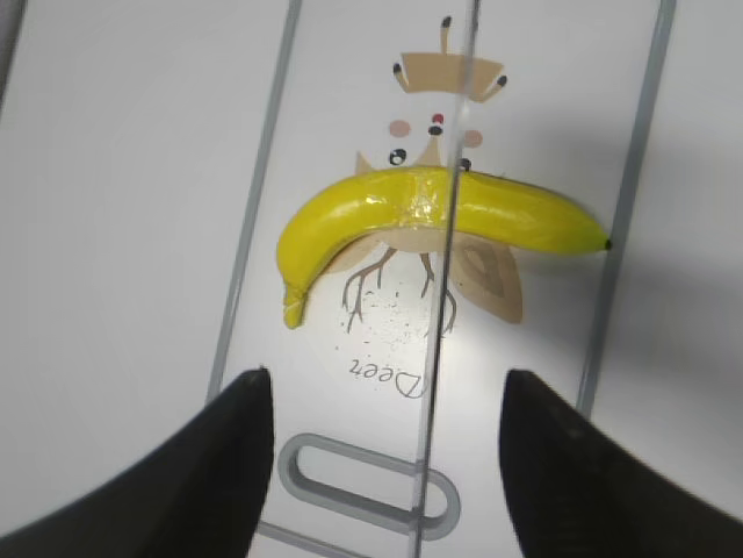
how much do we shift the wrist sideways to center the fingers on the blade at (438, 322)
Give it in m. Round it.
0.03 m to the right

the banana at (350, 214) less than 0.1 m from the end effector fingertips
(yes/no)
No

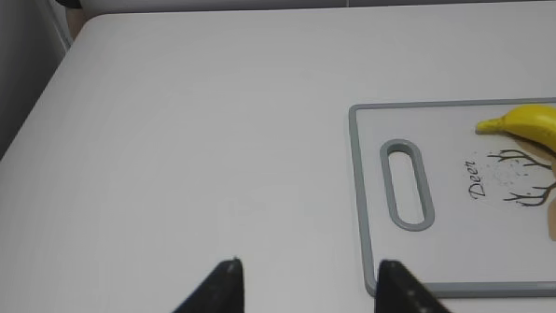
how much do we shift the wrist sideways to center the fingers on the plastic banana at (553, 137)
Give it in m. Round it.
0.23 m to the right

